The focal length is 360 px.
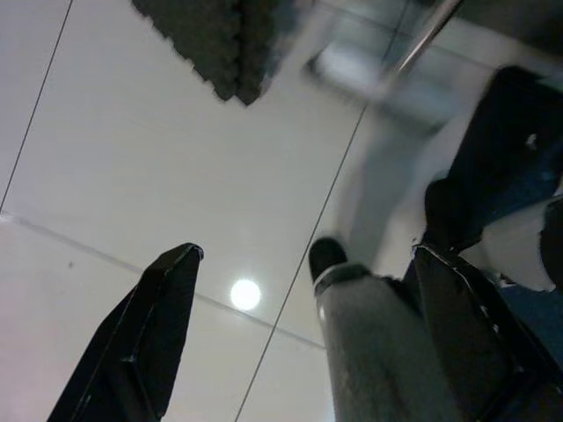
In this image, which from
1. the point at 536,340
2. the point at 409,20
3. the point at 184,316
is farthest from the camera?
the point at 409,20

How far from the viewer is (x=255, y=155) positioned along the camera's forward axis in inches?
25.50

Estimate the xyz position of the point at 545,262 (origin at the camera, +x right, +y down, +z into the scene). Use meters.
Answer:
(0.253, 0.048, 0.340)

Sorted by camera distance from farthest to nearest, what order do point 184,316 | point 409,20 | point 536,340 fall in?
1. point 409,20
2. point 184,316
3. point 536,340

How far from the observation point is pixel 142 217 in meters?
0.671

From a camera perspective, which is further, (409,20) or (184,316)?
(409,20)

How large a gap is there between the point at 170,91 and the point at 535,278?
614 millimetres

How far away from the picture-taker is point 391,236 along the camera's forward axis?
0.655 metres

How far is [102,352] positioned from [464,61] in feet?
2.301

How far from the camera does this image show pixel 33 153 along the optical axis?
676mm

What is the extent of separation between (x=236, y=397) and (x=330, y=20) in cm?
70.8

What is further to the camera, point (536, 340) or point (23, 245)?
point (23, 245)

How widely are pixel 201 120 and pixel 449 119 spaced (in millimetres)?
442

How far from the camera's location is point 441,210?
0.550m

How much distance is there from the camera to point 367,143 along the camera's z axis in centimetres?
63.9

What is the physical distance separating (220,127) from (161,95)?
0.405ft

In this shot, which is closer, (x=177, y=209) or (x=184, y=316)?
(x=184, y=316)

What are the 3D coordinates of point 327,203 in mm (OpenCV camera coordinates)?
(81, -15, 643)

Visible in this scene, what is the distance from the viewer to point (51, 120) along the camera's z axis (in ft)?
2.199

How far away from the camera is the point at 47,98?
667 millimetres

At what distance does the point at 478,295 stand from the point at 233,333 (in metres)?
0.632

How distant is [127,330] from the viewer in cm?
7.1

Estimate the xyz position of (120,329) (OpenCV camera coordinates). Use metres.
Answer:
(-0.032, 0.023, 0.071)
